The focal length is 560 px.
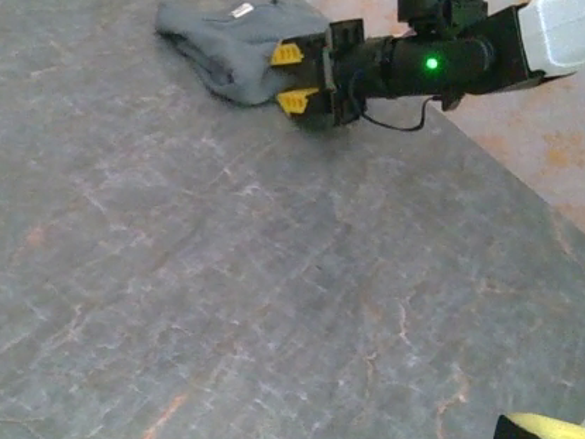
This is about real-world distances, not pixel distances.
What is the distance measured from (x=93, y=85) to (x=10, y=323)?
287 millimetres

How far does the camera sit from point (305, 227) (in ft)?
1.707

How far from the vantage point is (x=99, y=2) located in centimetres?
66.0

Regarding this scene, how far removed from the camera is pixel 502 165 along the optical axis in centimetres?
72.9

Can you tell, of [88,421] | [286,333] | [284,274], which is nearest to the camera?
[88,421]

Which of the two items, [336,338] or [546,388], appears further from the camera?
[546,388]

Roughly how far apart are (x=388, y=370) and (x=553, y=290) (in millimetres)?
244

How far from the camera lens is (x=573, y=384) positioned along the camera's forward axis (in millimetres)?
508

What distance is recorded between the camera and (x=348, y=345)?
446 mm

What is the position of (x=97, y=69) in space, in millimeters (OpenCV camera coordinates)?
(-205, -158, 570)

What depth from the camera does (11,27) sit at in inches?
22.30

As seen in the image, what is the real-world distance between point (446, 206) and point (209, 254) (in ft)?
0.957

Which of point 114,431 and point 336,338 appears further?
point 336,338

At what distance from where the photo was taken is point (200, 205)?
19.35 inches

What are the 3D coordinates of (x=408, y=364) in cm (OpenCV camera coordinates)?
(9.2, 11.7, 45.5)

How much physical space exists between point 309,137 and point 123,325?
0.322 meters

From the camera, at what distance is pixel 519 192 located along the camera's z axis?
0.698 metres
